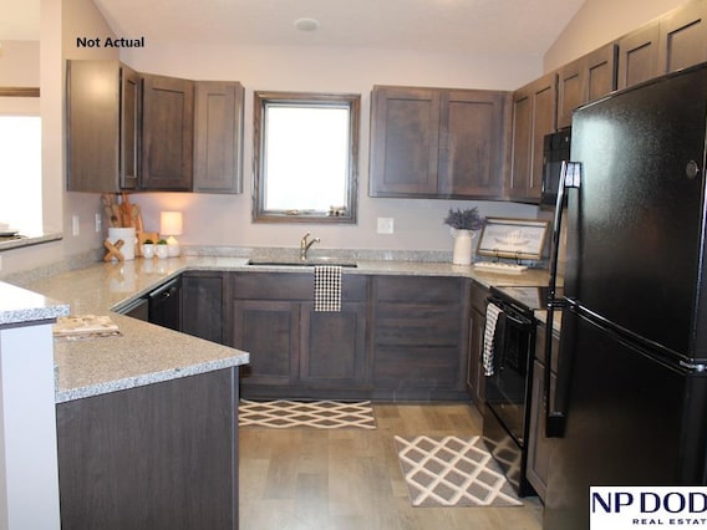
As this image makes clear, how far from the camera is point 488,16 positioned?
164 inches

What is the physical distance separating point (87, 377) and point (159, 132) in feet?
9.26

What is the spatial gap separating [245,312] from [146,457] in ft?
7.99

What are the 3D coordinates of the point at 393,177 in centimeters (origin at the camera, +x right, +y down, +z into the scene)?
(28, -60, 431)

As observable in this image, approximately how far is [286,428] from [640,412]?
7.85 ft

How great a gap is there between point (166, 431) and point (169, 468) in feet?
0.35

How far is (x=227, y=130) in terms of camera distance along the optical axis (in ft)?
14.3

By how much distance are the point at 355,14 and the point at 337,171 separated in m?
1.11

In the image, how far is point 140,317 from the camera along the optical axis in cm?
313

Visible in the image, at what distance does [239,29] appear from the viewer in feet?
14.3

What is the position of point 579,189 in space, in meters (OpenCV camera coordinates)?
(0.75, -0.25, 2.08)

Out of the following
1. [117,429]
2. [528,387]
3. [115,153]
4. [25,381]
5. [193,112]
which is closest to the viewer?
[25,381]

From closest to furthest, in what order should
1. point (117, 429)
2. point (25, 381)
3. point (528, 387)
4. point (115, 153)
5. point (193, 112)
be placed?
point (25, 381), point (117, 429), point (528, 387), point (115, 153), point (193, 112)

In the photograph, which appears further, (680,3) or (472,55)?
(472,55)

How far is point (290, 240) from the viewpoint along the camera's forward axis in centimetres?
470

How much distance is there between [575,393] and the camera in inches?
82.2

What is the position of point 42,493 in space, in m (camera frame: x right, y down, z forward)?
(-0.71, 0.53, 1.46)

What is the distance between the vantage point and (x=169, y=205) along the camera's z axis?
466 centimetres

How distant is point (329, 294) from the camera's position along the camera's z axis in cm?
410

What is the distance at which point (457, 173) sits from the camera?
4.30 meters

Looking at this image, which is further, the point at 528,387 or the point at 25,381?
the point at 528,387

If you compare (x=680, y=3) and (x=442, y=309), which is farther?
(x=442, y=309)

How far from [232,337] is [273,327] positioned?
10.8 inches
